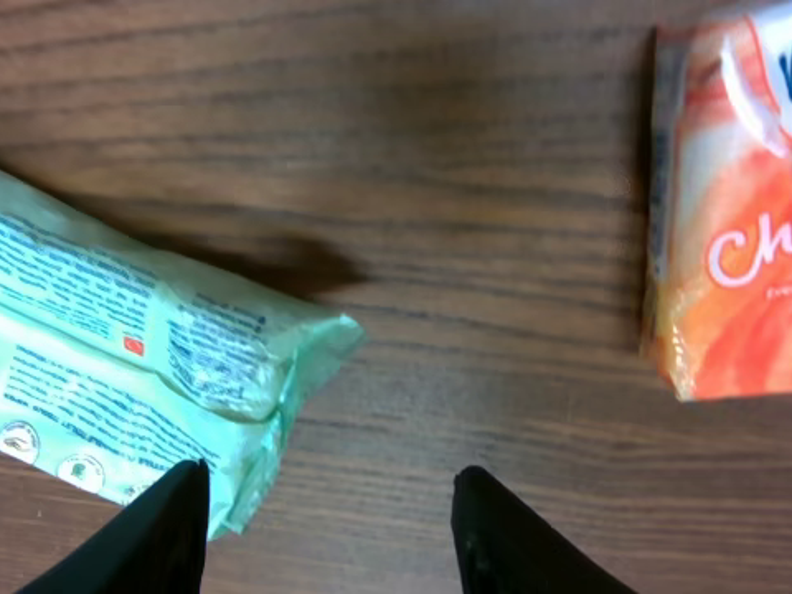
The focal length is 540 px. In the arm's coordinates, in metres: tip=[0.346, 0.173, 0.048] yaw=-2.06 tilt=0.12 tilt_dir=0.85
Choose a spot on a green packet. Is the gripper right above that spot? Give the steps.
Green packet: at (106, 357)
Where the gripper would land: (357, 352)
Gap right in the image ≈ -0.061 m
Gap up in the image ≈ 0.002 m
Image right, in the arm's axes = (cos(yaw), sin(yaw)) = (cos(-2.06), sin(-2.06)) = (-0.470, -0.883)
Image up, in the arm's axes = (-sin(yaw), cos(yaw)) = (0.883, -0.470)
Move = gap right · image right + gap up · image up = -0.061 · (-0.470, -0.883) + 0.002 · (0.883, -0.470) = (0.030, 0.053) m
Target = tip + move = (0.346, 0.173) + (0.030, 0.053) = (0.376, 0.226) m
Distance to move = √(0.030² + 0.053²) = 0.061 m
Lined up (within 0.02 m)? 0.061 ≥ 0.02, so no
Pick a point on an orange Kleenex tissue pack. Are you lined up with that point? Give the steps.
Orange Kleenex tissue pack: at (756, 306)
Where the gripper would land: (357, 352)
Gap right in the image ≈ 0.077 m
Gap up in the image ≈ 0.027 m
Image right, in the arm's axes = (cos(yaw), sin(yaw)) = (cos(-2.06), sin(-2.06)) = (-0.470, -0.883)
Image up, in the arm's axes = (-sin(yaw), cos(yaw)) = (0.883, -0.470)
Move = gap right · image right + gap up · image up = 0.077 · (-0.470, -0.883) + 0.027 · (0.883, -0.470) = (-0.012, -0.081) m
Target = tip + move = (0.346, 0.173) + (-0.012, -0.081) = (0.334, 0.092) m
Distance to move = √((-0.012)² + (-0.081)²) = 0.082 m
Lined up (within 0.02 m)? 0.082 ≥ 0.02, so no
